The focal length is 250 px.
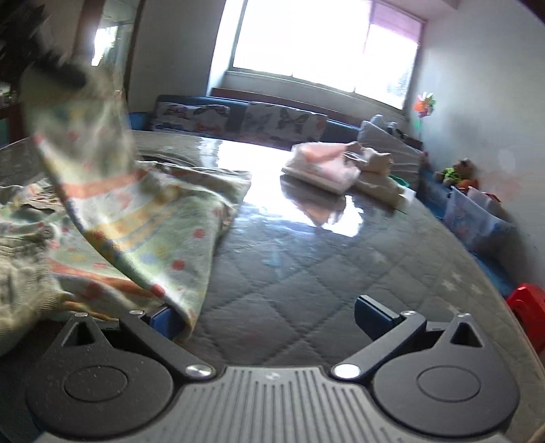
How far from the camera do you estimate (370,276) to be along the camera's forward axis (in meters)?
0.243

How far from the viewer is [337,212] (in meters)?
0.360

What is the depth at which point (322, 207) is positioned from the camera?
0.369 metres

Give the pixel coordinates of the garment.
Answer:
[163,232]

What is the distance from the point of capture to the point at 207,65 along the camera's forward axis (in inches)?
67.29

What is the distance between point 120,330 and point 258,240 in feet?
0.624

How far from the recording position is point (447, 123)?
1.698 metres

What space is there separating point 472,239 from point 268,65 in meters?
2.527

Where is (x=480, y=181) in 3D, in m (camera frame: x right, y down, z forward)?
(1.492, -0.388, 1.324)

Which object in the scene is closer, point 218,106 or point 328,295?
point 328,295

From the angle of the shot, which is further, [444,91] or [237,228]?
[444,91]

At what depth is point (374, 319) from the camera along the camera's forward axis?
103 millimetres

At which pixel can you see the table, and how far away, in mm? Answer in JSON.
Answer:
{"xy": [323, 272], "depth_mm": 234}

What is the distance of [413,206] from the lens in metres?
0.484

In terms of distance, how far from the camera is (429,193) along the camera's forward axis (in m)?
1.655

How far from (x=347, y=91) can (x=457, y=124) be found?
4.244 ft

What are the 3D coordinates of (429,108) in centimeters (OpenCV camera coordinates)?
(139.4, -113.0, 171.3)

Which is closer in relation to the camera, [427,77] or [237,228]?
[237,228]

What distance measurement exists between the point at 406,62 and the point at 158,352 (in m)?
3.346
